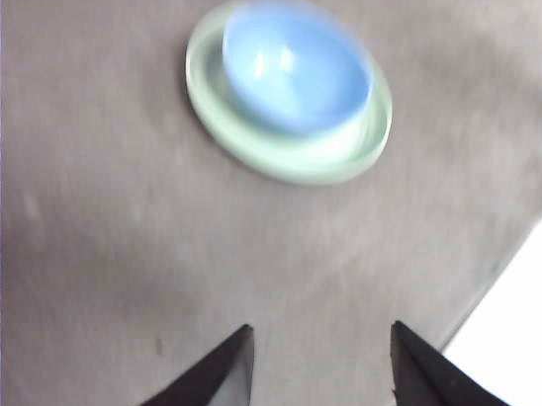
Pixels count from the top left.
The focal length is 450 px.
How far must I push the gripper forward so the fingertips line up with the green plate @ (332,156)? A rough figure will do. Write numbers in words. thirty-three centimetres
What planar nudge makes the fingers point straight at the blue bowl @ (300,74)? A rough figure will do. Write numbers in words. left by three centimetres, then up by six centimetres
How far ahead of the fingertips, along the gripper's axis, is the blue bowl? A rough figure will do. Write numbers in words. thirty-eight centimetres
